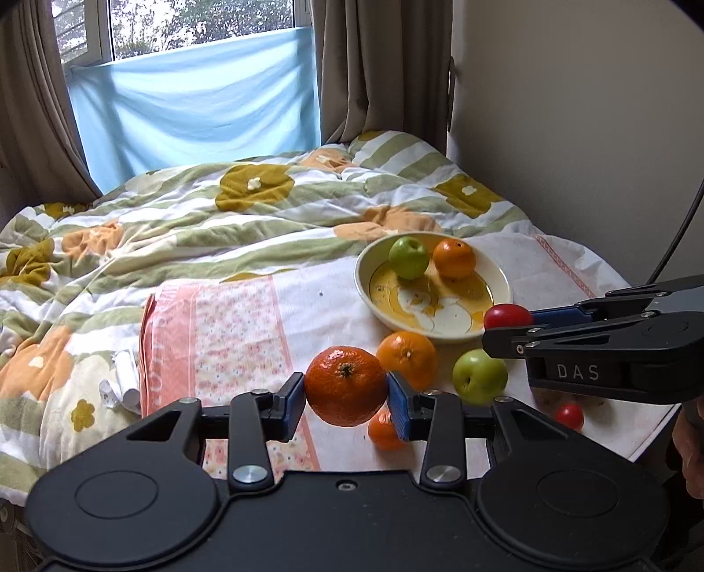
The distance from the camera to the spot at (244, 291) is 41.7 cm.
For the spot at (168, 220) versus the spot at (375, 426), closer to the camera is the spot at (375, 426).
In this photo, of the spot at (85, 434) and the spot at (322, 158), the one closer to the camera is the spot at (85, 434).
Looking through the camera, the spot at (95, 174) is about 114.7 cm away.
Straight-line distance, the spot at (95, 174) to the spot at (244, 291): 144.3 cm.
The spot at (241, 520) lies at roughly 4.8 cm from the camera.
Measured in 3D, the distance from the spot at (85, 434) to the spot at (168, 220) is 66.9 cm.
